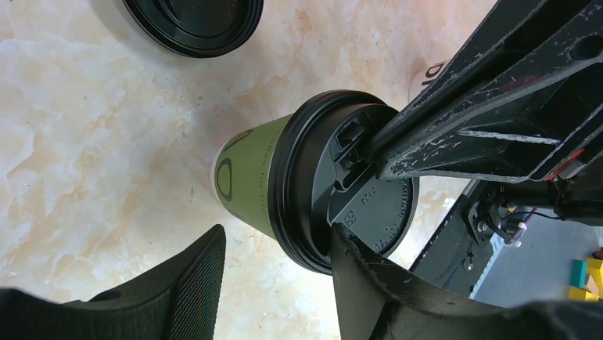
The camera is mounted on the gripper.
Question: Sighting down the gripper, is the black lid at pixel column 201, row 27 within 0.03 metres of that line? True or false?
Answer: false

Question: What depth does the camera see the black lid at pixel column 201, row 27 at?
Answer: 0.218 metres

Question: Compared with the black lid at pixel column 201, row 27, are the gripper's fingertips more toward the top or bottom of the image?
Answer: bottom

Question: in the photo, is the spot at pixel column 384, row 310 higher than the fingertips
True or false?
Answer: false

